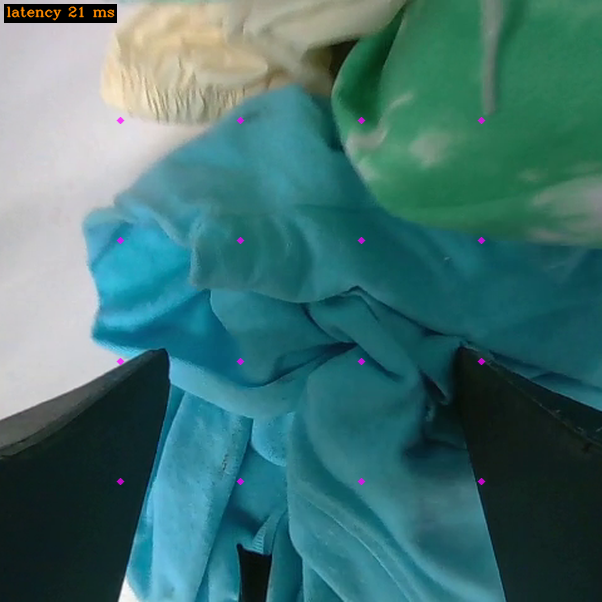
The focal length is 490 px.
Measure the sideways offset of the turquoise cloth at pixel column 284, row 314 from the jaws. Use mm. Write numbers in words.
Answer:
left seven millimetres
